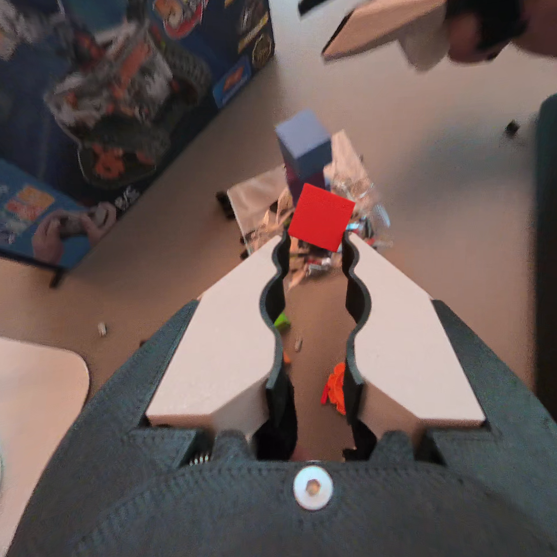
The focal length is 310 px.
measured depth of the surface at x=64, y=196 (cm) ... 27.2
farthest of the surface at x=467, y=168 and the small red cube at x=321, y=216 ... surface at x=467, y=168
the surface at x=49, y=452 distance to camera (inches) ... 11.1
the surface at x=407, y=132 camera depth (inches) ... 11.3
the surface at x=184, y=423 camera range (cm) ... 6.6
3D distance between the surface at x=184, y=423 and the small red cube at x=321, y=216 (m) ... 0.103
